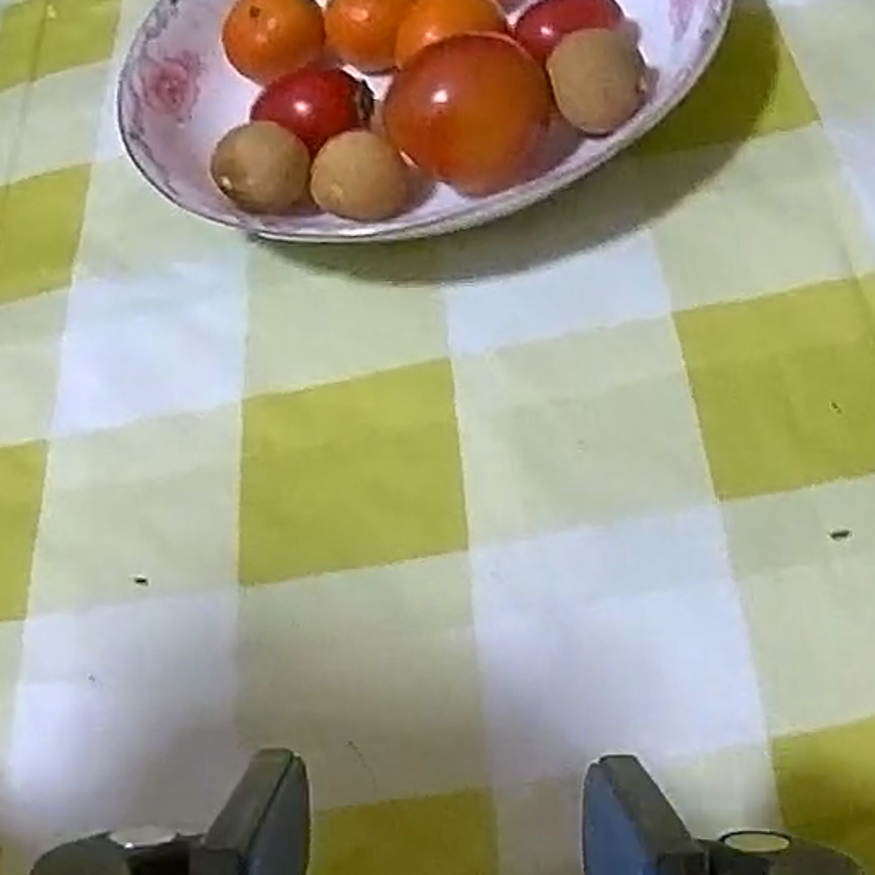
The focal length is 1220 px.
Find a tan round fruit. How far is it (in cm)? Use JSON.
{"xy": [264, 168], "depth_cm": 30.3}
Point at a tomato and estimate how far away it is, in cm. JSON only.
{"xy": [472, 109], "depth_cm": 29.0}
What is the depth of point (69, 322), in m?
0.337
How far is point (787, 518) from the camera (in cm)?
25.5
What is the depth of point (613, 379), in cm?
28.5
